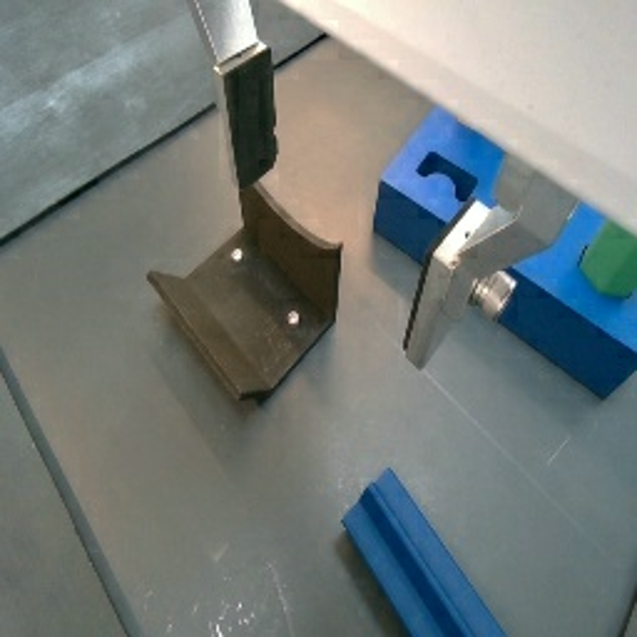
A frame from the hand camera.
> Given 20 centimetres, is the fixture seen at [250, 312] nearer the camera than that? (Y/N)
N
> Between the blue board seen at [558, 317] and the point at [454, 269], which is further from where the shot was taken?
the blue board seen at [558, 317]
> Which sits in front relative to the camera, the point at [83, 212] or the point at [459, 95]?
the point at [459, 95]
> Between the fixture seen at [250, 312] and the blue board seen at [558, 317], how far is it (centimetres)? Roughly is fine. Don't use digits.
twenty-five centimetres
